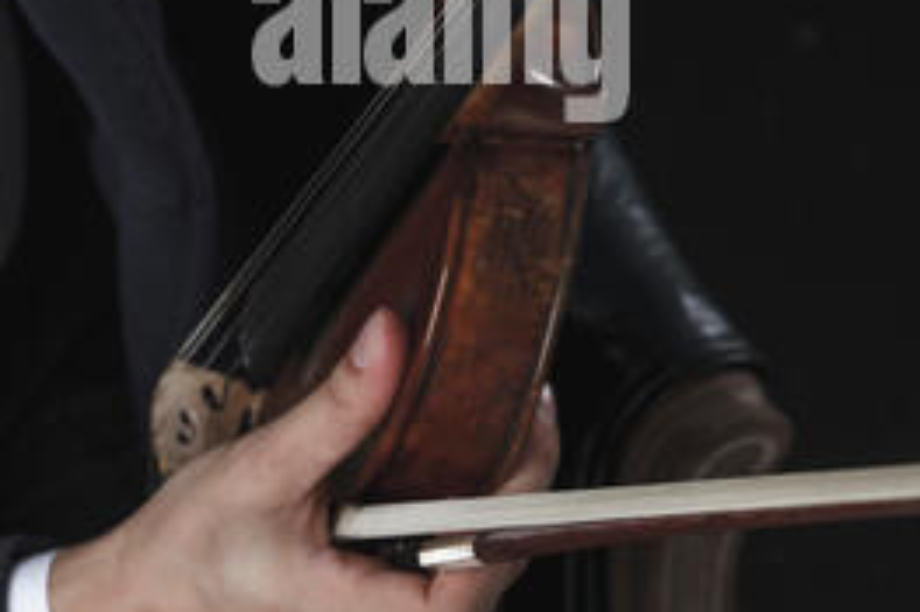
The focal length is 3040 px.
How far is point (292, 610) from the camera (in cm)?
106.9
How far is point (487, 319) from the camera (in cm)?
104.7
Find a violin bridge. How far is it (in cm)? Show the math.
Location: (201, 414)
Opposite edges: (152, 438), (250, 386)
Span in pixels = √((250 - 152)² + (438 - 386)²) = 111 px
Real span ≈ 4.3 cm
Distance = focal length · real span / span in pixels = 3040 · 4.3 / 111 = 117.8 cm
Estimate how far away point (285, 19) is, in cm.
134.8
